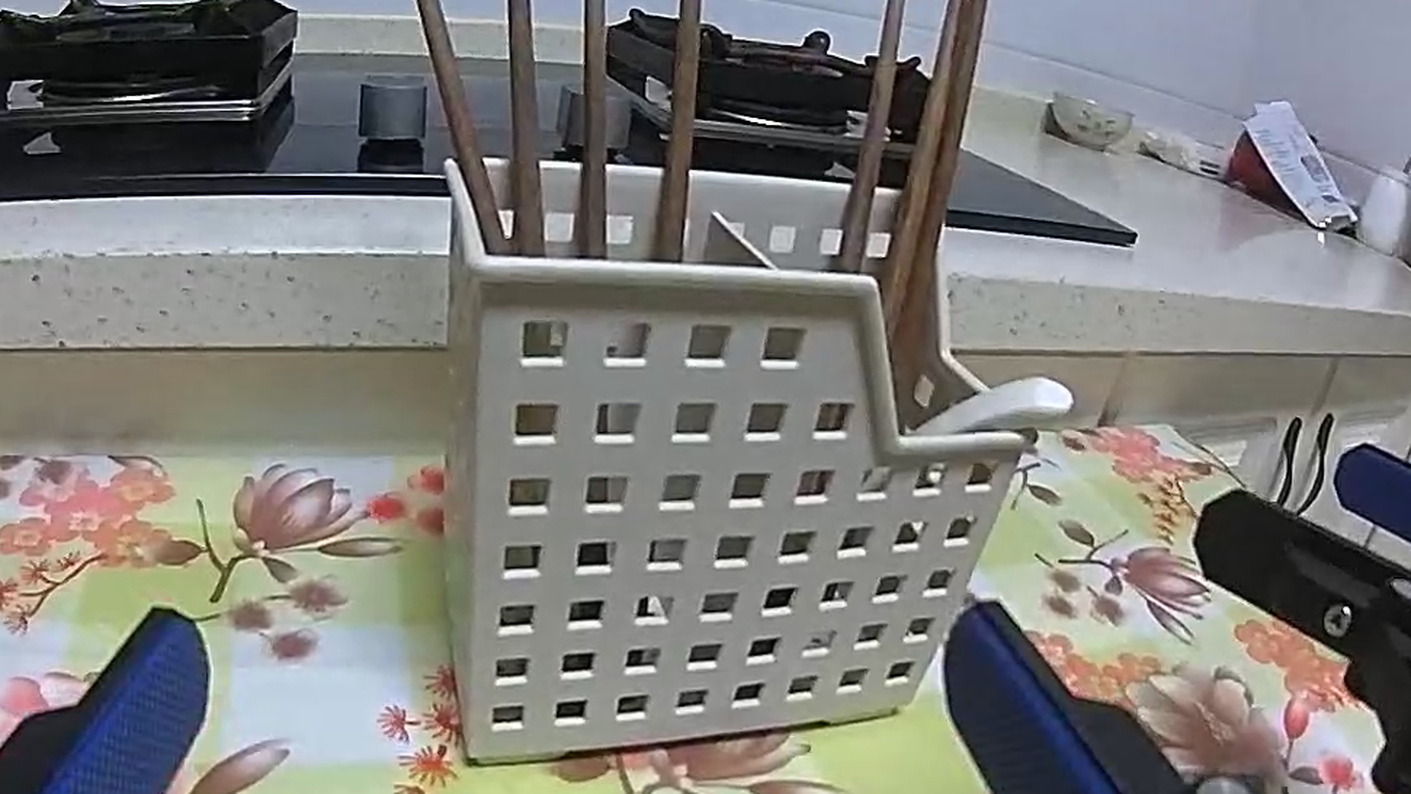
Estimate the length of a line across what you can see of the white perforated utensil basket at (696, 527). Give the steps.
Real span ~ 16.1 cm
Edges: (737, 175), (737, 732)
Apparent span = 732 - 175 = 557 px
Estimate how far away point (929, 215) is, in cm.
25.0
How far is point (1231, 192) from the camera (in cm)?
89.9
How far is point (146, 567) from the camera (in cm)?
28.7
